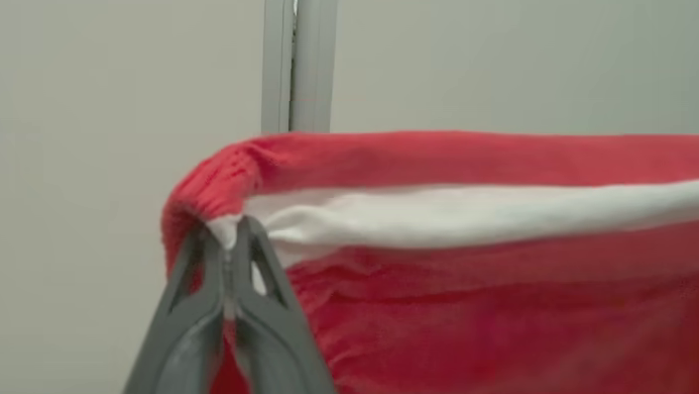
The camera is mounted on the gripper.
Looking at the surface at column 634, row 51 and the surface at column 24, row 107, the one further back is the surface at column 634, row 51.
The distance from the camera to the surface at column 99, row 108 is 39 cm.
Comparing how far the surface at column 16, row 88 and the surface at column 198, row 36 are from the camera, the farther is the surface at column 198, row 36.
The surface at column 589, row 7 lies at roughly 67 cm from the camera.
